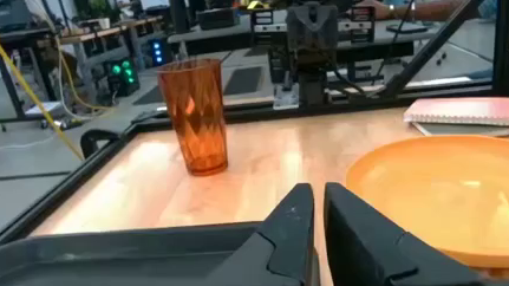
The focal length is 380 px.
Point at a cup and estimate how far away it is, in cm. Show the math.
Pixel: (191, 77)
Edge pixels: (172, 119), (224, 115)
Size in pixels = √((224 − 172)² + (119 − 115)²) = 52 px
True size ≈ 7.3 cm
Depth = focal length × true size ÷ size in pixels = 380 × 7.3 ÷ 52 = 53.3 cm
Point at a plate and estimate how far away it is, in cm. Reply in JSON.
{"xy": [494, 197], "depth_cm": 43.1}
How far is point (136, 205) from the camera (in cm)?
51.8
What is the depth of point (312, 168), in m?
0.562
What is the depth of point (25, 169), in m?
3.265
